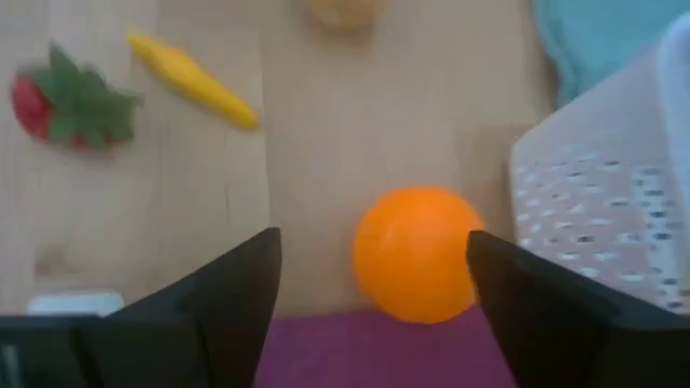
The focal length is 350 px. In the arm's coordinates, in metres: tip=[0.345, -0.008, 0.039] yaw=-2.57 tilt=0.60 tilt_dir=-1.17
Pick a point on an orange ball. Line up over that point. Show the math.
Orange ball: pixel (415, 226)
Going straight down, the gripper lands at: (366, 254)
Gap right in the image ~ 0.016 m
Gap up in the image ~ 0.009 m
Image right, in the arm's axes = (cos(yaw), sin(yaw)) = (cos(-2.57), sin(-2.57)) = (-0.841, -0.541)
Image up, in the arm's axes = (-sin(yaw), cos(yaw)) = (0.541, -0.841)
Move = gap right * image right + gap up * image up = 0.016 * (-0.841, -0.541) + 0.009 * (0.541, -0.841) = (-0.009, -0.016) m
Goal = tip + move = (0.345, -0.008) + (-0.009, -0.016) = (0.336, -0.024) m
Length of the move = sqrt((-0.009)**2 + (-0.016)**2) = 0.018 m
Lined up already (within 0.02 m)? 0.018 < 0.02, so yes
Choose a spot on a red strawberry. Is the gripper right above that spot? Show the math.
Red strawberry: pixel (72, 112)
Going straight down, the gripper lands at: (366, 254)
Gap right in the image ~ -0.111 m
Gap up in the image ~ 0.051 m
Image right, in the arm's axes = (cos(yaw), sin(yaw)) = (cos(-2.57), sin(-2.57)) = (-0.841, -0.541)
Image up, in the arm's axes = (-sin(yaw), cos(yaw)) = (0.541, -0.841)
Move = gap right * image right + gap up * image up = -0.111 * (-0.841, -0.541) + 0.051 * (0.541, -0.841) = (0.121, 0.017) m
Goal = tip + move = (0.345, -0.008) + (0.121, 0.017) = (0.466, 0.009) m
Length of the move = sqrt(0.121**2 + 0.017**2) = 0.122 m
Lined up (within 0.02 m)? 0.122 >= 0.02, so no
